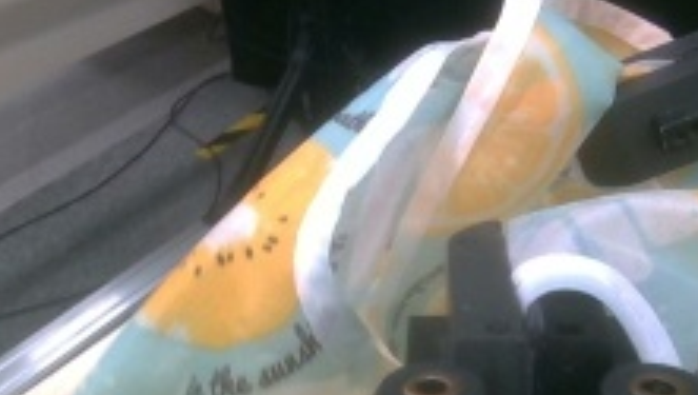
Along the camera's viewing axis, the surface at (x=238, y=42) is 5 ft out.
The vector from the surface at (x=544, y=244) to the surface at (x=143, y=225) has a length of 5 ft.
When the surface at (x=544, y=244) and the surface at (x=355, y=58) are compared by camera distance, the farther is the surface at (x=355, y=58).
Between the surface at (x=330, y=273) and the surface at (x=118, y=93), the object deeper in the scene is the surface at (x=118, y=93).
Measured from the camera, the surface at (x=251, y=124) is 6 ft away.
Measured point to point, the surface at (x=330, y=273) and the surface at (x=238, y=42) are 5 ft apart.
